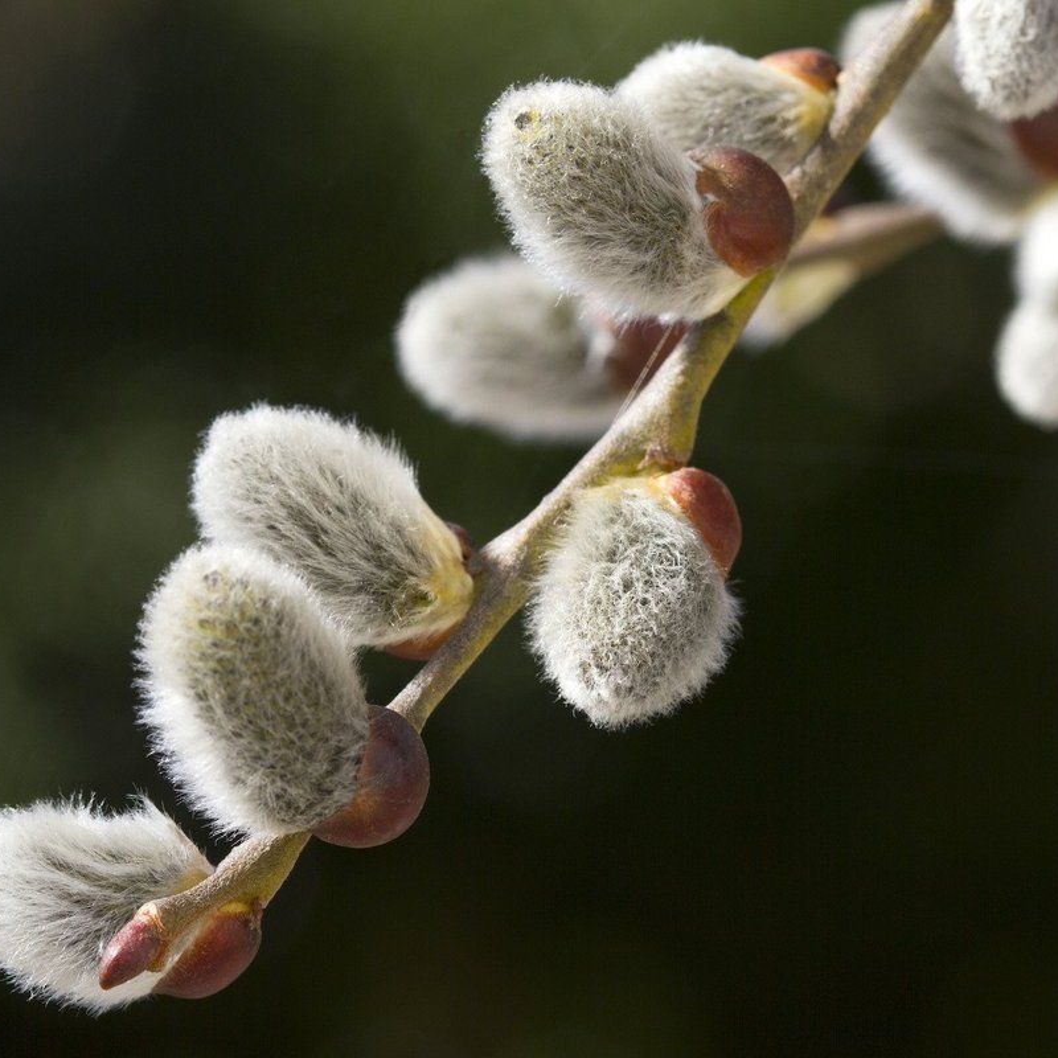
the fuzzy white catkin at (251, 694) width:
0.4 in
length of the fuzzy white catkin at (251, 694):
0.6 in
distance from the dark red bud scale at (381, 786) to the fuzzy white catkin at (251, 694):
0.4 in
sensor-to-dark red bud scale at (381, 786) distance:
4.4 in
